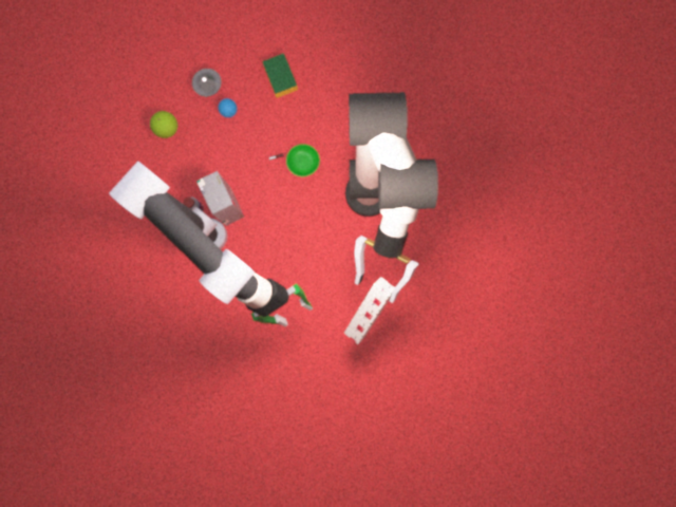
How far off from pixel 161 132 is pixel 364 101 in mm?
772

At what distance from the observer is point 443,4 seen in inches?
66.40

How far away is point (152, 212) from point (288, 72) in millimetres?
791

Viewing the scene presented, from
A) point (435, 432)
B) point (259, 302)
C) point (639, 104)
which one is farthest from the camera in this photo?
point (639, 104)

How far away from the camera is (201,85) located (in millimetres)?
1661

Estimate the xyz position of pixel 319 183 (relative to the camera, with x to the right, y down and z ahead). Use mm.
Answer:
(-55, -209, 1618)

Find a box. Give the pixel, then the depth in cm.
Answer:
[220, 199], 144.2 cm

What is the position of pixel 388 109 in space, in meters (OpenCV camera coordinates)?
(0.098, -0.282, 1.062)

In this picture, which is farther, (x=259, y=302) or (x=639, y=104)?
(x=639, y=104)

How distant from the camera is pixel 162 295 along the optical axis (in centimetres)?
158.2

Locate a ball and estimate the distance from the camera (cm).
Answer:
[227, 108], 159.8 cm

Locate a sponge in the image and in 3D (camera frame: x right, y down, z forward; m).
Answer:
(280, 75), at (-0.173, -0.534, 1.628)

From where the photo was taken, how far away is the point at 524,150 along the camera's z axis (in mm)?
1619

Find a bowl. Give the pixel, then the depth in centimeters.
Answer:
(302, 160), 162.4 centimeters

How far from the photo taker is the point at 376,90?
165.3 centimetres

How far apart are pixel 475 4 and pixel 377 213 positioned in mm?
735

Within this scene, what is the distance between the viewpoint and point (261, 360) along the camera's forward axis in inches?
61.09

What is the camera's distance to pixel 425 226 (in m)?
1.594

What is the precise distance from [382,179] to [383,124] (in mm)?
107

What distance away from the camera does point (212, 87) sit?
1661mm

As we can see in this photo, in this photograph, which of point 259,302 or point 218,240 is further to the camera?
point 218,240
